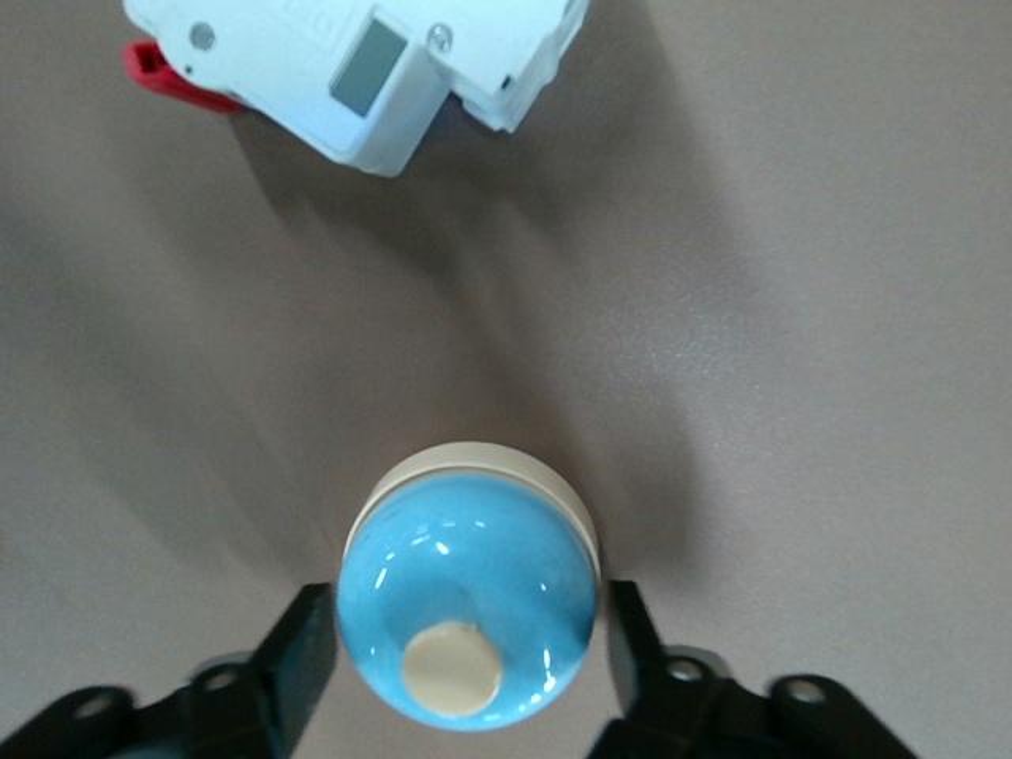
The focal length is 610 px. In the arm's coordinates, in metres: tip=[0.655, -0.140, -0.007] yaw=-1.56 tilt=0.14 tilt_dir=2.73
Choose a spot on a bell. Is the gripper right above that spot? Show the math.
Bell: pixel (468, 607)
Where the gripper would land: (469, 604)
Gap right in the picture ≈ 0.005 m
Gap up in the picture ≈ 0.028 m
Picture right, in the arm's axes = (cos(yaw), sin(yaw)) = (cos(-1.56), sin(-1.56)) = (0.011, -1.000)
Picture up, in the arm's axes = (-sin(yaw), cos(yaw)) = (1.000, 0.011)
Move = gap right × picture right + gap up × picture up = 0.005 × (0.011, -1.000) + 0.028 × (1.000, 0.011) = (0.028, -0.005) m
Goal = tip + move = (0.655, -0.140) + (0.028, -0.005) = (0.683, -0.145) m
Length of the move = √(0.028² + (-0.005)²) = 0.028 m
Lined up (within 0.02 m)? 0.028 ≥ 0.02, so no
